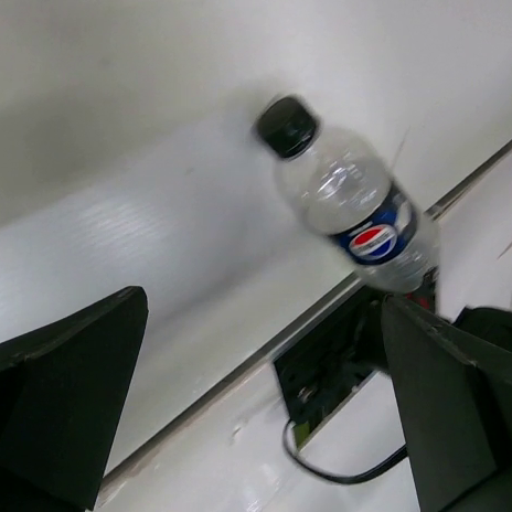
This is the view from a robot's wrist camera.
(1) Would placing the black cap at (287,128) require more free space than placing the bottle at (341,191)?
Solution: no
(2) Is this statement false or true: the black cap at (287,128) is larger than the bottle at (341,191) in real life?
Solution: false
